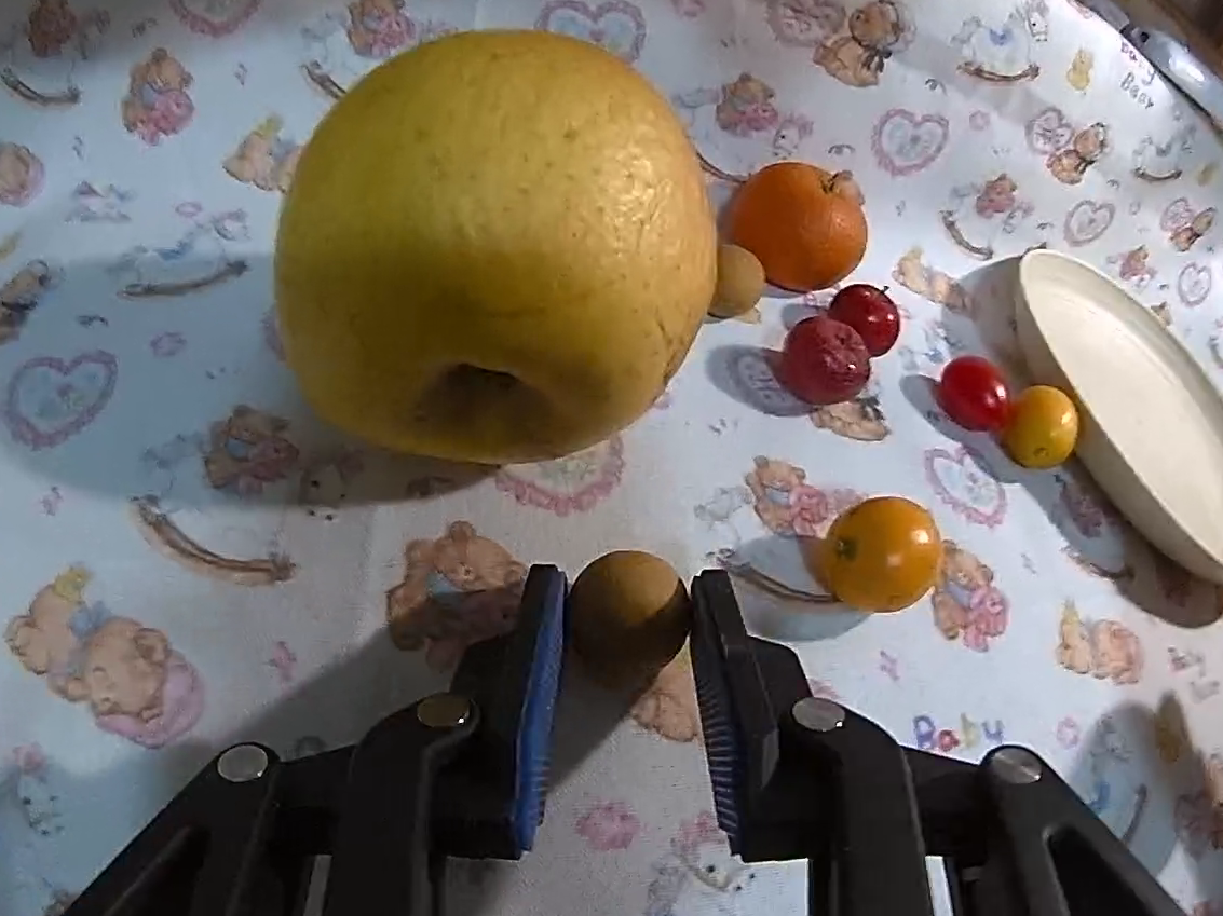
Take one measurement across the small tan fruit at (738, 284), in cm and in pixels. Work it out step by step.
Real span ≈ 2.2 cm
Endpoints: (733, 317), (744, 249)
Span in the image = √((744 − 733)² + (317 − 249)²) = 69 px
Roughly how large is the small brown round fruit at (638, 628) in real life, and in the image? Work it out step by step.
Real span ≈ 2.3 cm
Endpoints: (582, 572), (669, 659)
Span in the image = √((669 − 582)² + (659 − 572)²) = 123 px
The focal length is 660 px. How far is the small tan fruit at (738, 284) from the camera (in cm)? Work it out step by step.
Distance from the camera = focal length × real span ÷ span in the image = 660 × 2.2 ÷ 69 = 21.0 cm
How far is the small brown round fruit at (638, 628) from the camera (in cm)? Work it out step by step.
Distance from the camera = focal length × real span ÷ span in the image = 660 × 2.3 ÷ 123 = 12.3 cm
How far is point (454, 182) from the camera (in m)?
0.090
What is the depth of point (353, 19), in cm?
18.0
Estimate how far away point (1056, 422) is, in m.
0.191
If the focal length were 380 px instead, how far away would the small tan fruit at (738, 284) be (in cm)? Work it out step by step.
Distance from the camera = focal length × real span ÷ span in the image = 380 × 2.2 ÷ 69 = 12.1 cm
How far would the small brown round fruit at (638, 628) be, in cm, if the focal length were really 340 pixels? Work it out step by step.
Distance from the camera = focal length × real span ÷ span in the image = 340 × 2.3 ÷ 123 = 6.4 cm
